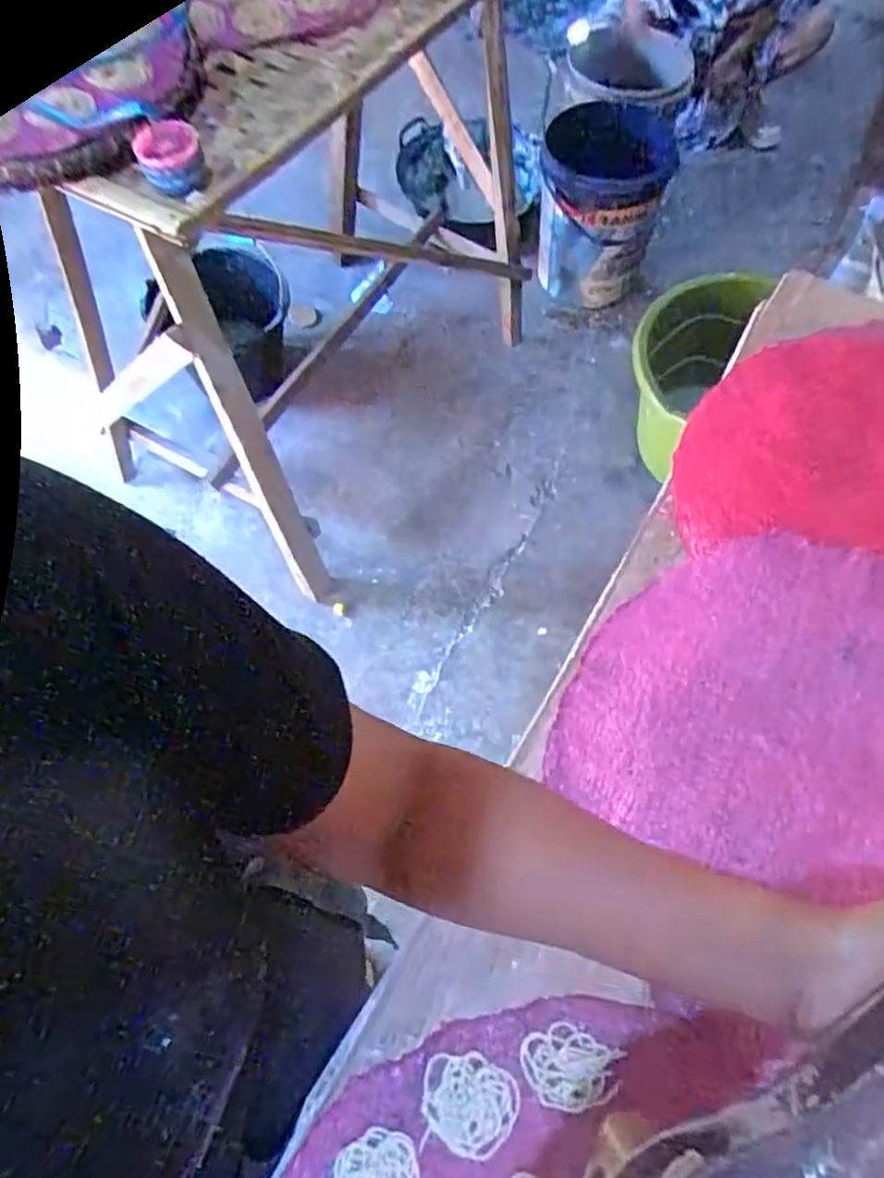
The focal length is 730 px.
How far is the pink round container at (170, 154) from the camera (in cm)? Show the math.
Opposite edges: (171, 119), (171, 197)
Actual size ~ 8.3 cm
Apparent size = 197 - 119 = 78 px
Depth = focal length * actual size / apparent size = 730 * 8.3 / 78 = 77.7 cm
